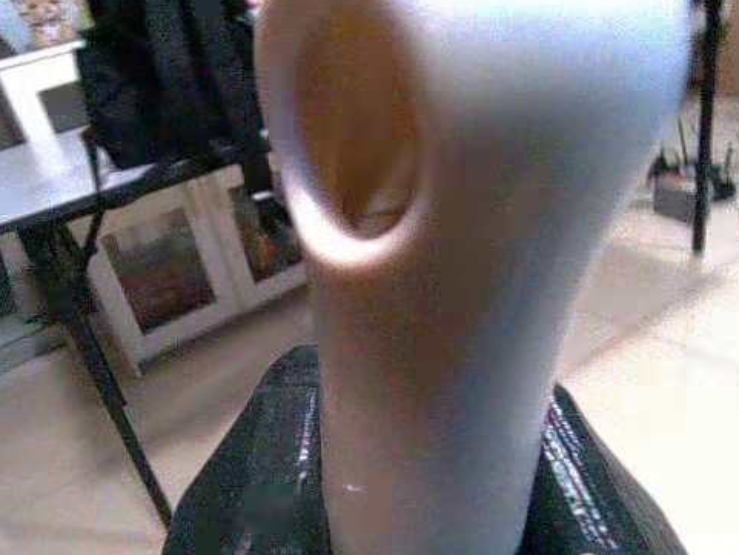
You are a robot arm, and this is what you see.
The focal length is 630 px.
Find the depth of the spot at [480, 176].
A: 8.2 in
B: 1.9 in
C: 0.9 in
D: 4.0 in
B: 1.9 in
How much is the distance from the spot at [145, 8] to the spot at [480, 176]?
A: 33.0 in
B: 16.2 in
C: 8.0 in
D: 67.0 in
A: 33.0 in
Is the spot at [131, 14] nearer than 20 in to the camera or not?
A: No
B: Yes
A: No
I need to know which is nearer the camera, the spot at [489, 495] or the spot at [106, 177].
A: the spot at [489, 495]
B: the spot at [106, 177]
A: the spot at [489, 495]
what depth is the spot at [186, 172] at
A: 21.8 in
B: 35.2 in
B: 35.2 in
